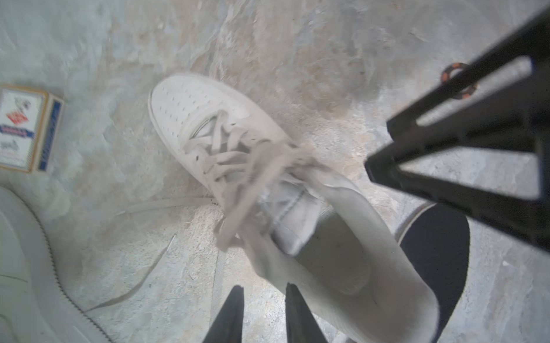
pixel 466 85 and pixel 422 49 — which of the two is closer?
pixel 466 85

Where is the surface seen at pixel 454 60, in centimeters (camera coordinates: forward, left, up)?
(23.8, -20.2, 11.8)

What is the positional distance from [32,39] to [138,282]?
28.7cm

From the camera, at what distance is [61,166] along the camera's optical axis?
0.206m

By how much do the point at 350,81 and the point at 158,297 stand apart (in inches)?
12.06

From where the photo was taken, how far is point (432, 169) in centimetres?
22.7

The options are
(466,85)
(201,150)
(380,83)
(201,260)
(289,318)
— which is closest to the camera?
(289,318)

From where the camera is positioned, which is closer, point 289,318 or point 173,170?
point 289,318

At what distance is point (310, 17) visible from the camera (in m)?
0.234

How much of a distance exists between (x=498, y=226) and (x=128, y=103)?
0.299m

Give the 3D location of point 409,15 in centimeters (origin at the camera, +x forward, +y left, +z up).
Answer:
(24.0, -15.3, 16.7)

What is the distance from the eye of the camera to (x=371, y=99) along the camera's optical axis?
0.230 metres

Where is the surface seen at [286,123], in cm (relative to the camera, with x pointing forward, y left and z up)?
(22.3, -1.2, 4.9)

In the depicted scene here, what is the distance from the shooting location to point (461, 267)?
0.213 m

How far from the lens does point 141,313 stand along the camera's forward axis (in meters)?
0.198

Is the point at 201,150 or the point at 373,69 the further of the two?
the point at 373,69

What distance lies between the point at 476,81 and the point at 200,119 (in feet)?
0.641

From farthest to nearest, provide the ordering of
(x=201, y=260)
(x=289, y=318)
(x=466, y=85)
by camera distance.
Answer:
(x=201, y=260)
(x=466, y=85)
(x=289, y=318)

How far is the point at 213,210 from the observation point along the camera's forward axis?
21.3 cm

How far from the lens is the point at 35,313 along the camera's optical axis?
7.58 inches

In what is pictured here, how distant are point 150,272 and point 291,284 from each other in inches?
7.51

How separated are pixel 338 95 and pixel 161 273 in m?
0.268

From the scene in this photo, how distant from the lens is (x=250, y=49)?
0.228m
